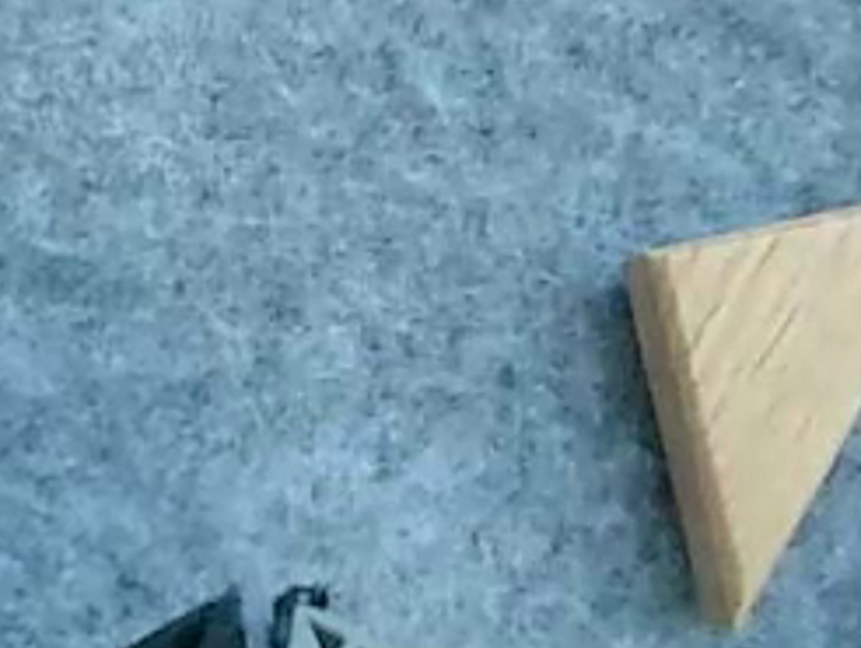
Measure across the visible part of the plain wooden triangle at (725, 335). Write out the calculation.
Real size ≈ 2.4 cm
Opposite edges: (627, 280), (859, 410)
Size in pixels = √((859 - 627)² + (410 - 280)²) = 266 px
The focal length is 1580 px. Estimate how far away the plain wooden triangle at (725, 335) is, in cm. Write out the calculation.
Distance from the camera = focal length × real size / size in pixels = 1580 × 2.4 / 266 = 14.3 cm
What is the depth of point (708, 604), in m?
0.14
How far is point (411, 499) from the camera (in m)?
0.14
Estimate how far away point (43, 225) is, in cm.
13.7
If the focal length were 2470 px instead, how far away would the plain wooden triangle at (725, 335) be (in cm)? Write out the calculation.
Distance from the camera = focal length × real size / size in pixels = 2470 × 2.4 / 266 = 22.3 cm
